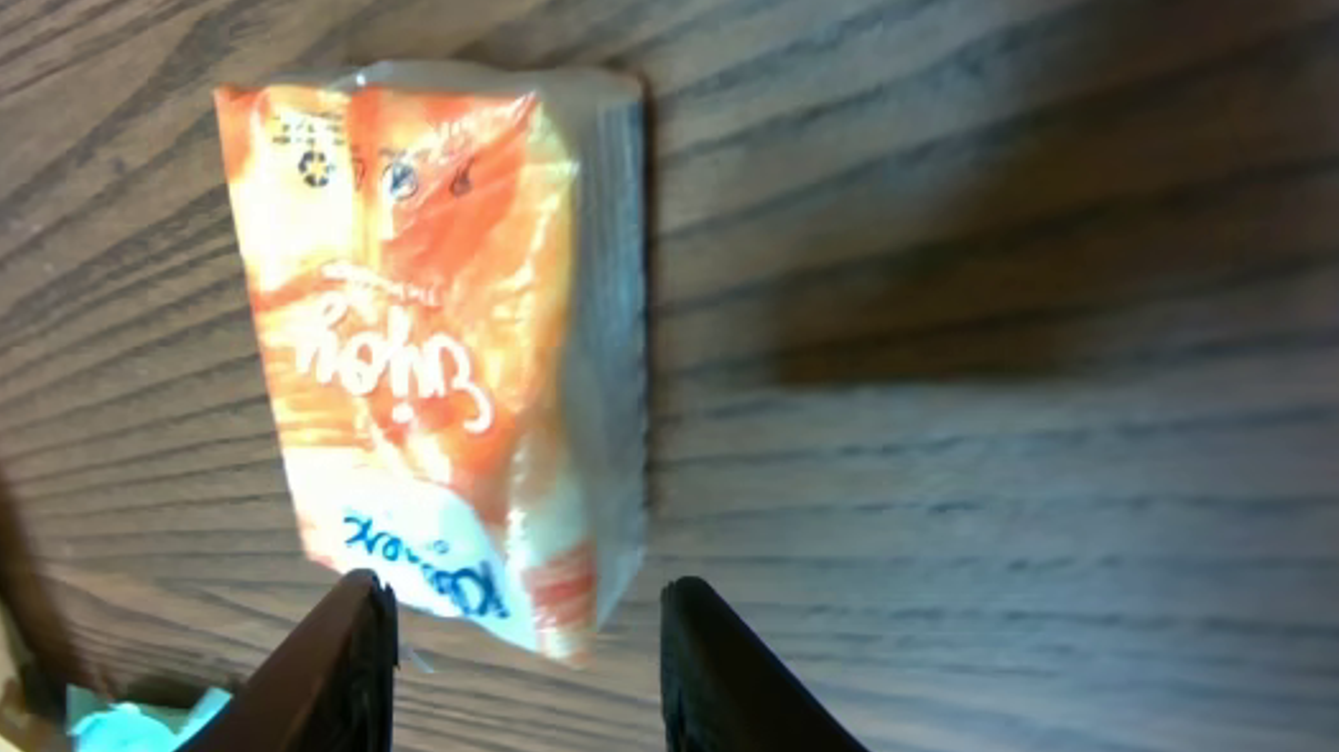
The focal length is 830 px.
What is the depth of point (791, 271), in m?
0.106
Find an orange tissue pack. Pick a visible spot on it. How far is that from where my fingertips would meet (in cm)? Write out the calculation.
Where the fingertips would meet: at (546, 616), depth: about 9.5 cm
Orange tissue pack: at (434, 177), depth: about 9.5 cm
Forward = object depth - fingertip depth = 9.5 - 9.5 = 0.0 cm
Right of the fingertips: about -1.3 cm
Down from the fingertips: about -5.0 cm
Total distance = sqrt(forward^2 + right^2 + down^2) = sqrt(0.0^2 + (-1.3)^2 + (-5.0)^2) = 5.2 cm
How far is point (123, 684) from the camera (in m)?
0.248
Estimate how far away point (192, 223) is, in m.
0.158
